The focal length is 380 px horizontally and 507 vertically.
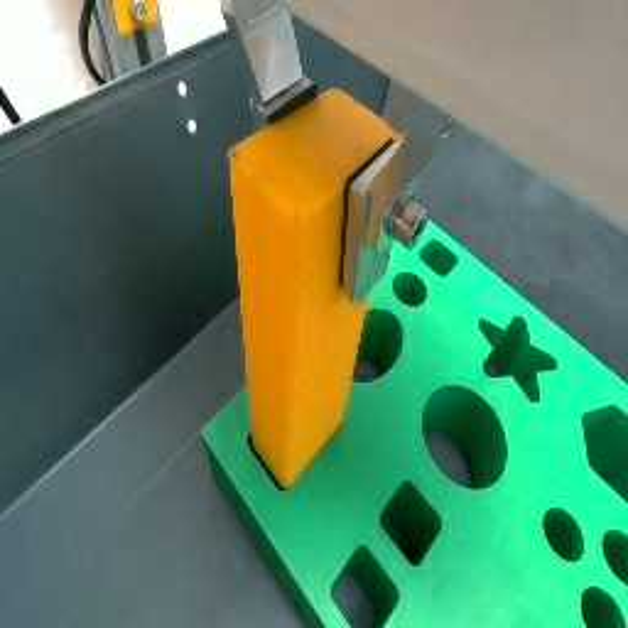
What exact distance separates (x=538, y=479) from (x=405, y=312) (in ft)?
0.366

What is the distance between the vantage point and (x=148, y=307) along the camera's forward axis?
0.274 meters

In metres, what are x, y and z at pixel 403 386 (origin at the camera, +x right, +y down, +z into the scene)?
(0.062, 0.035, 0.247)

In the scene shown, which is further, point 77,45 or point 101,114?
point 77,45

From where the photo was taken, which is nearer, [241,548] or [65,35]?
[241,548]

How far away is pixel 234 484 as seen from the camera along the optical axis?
0.695 ft

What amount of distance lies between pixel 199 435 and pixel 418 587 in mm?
161

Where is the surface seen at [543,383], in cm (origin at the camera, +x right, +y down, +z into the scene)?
(15.9, 3.5, 25.5)

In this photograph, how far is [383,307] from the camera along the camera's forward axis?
278 mm

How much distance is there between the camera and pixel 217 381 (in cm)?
29.6

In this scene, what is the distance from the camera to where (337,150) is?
0.396ft

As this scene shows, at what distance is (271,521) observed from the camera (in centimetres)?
20.2

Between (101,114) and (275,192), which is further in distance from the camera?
(101,114)

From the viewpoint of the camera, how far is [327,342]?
0.523 ft

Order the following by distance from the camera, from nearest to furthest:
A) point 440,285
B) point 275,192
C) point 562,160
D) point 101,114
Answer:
point 562,160
point 275,192
point 101,114
point 440,285

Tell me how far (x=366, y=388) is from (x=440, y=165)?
219 mm

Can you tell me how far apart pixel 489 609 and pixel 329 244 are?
166 millimetres

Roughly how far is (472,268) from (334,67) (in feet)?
0.584

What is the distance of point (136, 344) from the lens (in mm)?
275

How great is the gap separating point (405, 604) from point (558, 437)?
0.128 metres

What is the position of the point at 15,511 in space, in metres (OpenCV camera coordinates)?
(-0.185, 0.094, 0.241)

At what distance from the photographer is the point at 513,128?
0.221 feet

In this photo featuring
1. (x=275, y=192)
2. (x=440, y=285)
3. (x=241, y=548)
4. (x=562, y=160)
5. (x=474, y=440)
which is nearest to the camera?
(x=562, y=160)
